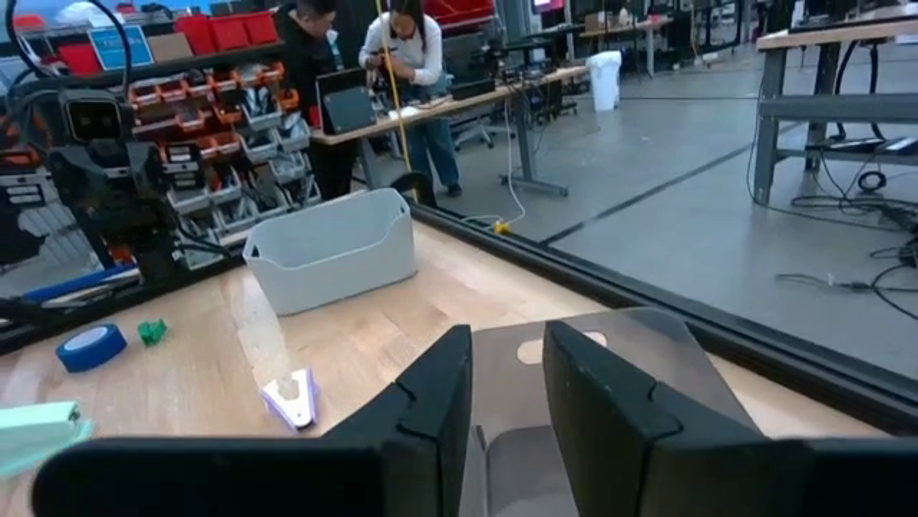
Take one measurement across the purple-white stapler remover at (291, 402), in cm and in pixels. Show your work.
Real span: about 3.4 cm
Edge pixels: (273, 410), (314, 393)
Apparent span = sqrt((314 - 273)^2 + (410 - 393)^2) = 44 px
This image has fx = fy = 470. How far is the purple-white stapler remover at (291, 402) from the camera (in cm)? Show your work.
Depth = focal length * real span / apparent span = 470 * 3.4 / 44 = 36.3 cm
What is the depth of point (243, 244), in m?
0.75
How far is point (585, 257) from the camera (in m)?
2.29
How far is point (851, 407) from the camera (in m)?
0.28
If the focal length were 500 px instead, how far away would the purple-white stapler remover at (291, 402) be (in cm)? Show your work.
Depth = focal length * real span / apparent span = 500 * 3.4 / 44 = 38.6 cm
